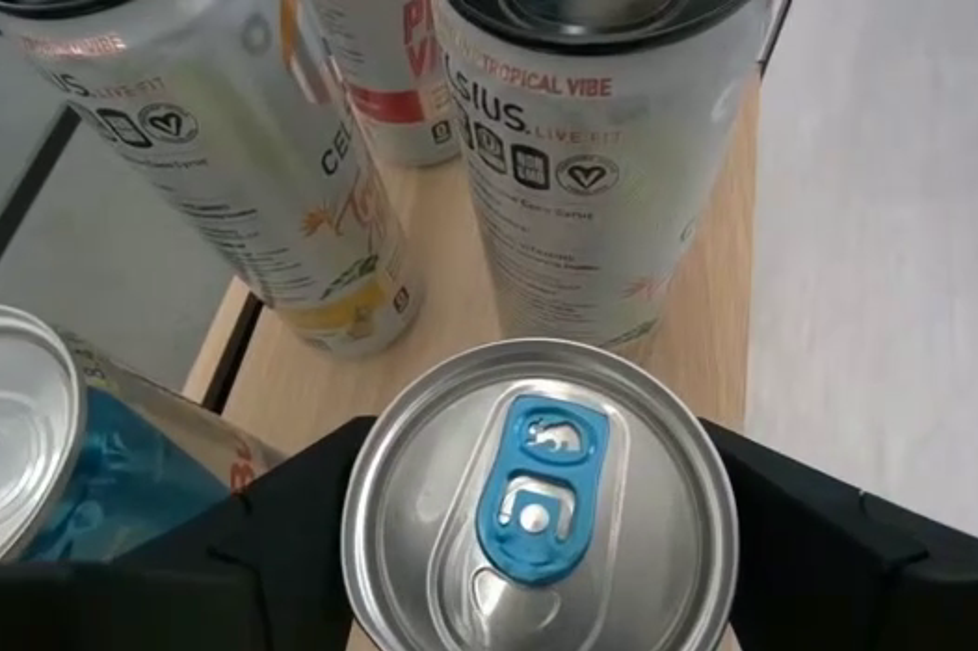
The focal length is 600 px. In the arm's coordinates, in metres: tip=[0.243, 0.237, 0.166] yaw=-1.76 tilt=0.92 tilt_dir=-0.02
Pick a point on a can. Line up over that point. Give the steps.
Can: at (538, 512)
Going straight down, the gripper lands at: (530, 448)
Gap right in the image ≈ 0.005 m
Gap up in the image ≈ -0.018 m
Image right, in the arm's axes = (cos(yaw), sin(yaw)) = (cos(-1.76), sin(-1.76)) = (-0.188, -0.982)
Image up, in the arm's axes = (-sin(yaw), cos(yaw)) = (0.982, -0.188)
Move = gap right × image right + gap up × image up = 0.005 × (-0.188, -0.982) + (-0.018) × (0.982, -0.188) = (-0.019, -0.002) m
Goal = tip + move = (0.243, 0.237) + (-0.019, -0.002) = (0.224, 0.235) m
Length of the move = √((-0.019)² + (-0.002)²) = 0.019 m
Lined up before moving (within 0.02 m)? 0.019 < 0.02, so yes
